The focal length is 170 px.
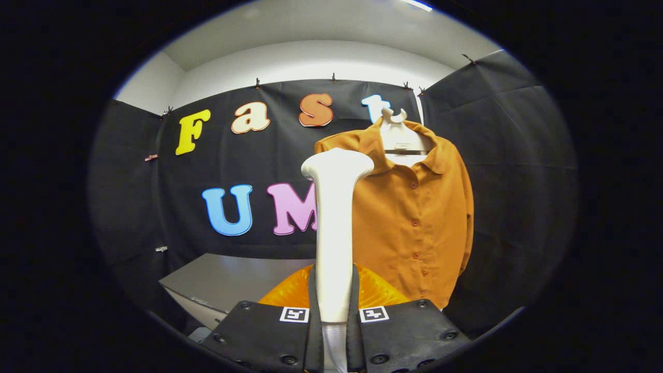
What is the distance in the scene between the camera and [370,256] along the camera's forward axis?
352mm

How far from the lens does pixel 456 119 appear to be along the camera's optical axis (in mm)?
731

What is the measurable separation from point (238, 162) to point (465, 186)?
102.0 centimetres

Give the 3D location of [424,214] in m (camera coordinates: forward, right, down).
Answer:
(0.365, 0.214, 0.058)

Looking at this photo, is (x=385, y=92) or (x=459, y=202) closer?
(x=459, y=202)

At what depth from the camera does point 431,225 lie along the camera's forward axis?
36.4 centimetres

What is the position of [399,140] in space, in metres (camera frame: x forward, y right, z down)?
(0.391, 0.163, -0.153)

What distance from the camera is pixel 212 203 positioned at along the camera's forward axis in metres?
0.782

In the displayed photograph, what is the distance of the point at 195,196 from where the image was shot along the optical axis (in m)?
0.757

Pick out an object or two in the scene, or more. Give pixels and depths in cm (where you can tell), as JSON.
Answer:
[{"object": "white hanger", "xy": [398, 138]}, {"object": "orange buttoned shirt", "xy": [419, 217], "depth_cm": 36.3}, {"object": "garment steamer", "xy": [333, 228], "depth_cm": 12.0}, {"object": "grey table", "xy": [228, 280], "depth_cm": 35.1}]

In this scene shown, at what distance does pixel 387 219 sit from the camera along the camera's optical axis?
362 millimetres

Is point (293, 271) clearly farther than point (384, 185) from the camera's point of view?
Yes

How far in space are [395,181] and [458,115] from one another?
33.52 inches

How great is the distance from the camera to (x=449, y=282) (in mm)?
351

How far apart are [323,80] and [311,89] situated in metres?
0.141

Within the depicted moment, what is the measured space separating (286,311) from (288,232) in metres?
0.856

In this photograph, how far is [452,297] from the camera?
2.100 feet

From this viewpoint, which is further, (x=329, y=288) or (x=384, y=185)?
(x=384, y=185)
